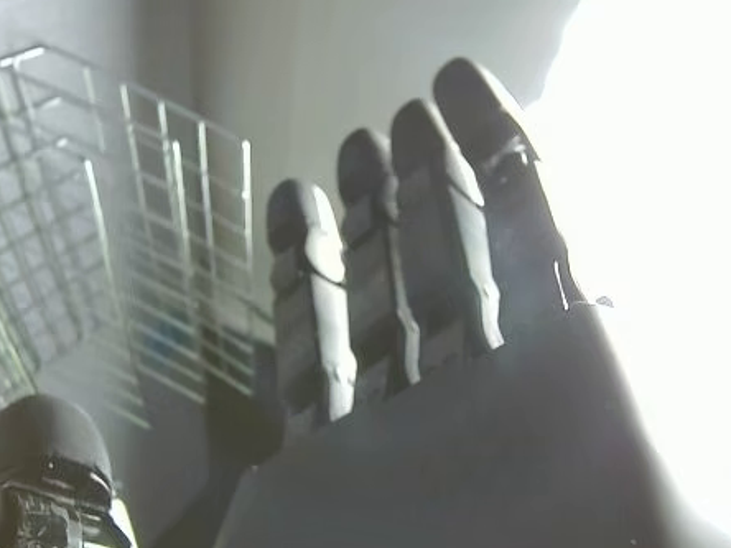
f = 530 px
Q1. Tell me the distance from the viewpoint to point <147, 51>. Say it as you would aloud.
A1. Three hundred ninety-five millimetres.

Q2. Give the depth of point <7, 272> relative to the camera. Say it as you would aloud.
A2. Three hundred fifty-nine millimetres.

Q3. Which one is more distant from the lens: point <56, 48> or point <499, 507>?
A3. Point <56, 48>.

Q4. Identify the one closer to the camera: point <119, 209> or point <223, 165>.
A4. Point <119, 209>.

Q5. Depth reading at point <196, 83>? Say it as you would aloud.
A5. Four hundred fifty-six millimetres.

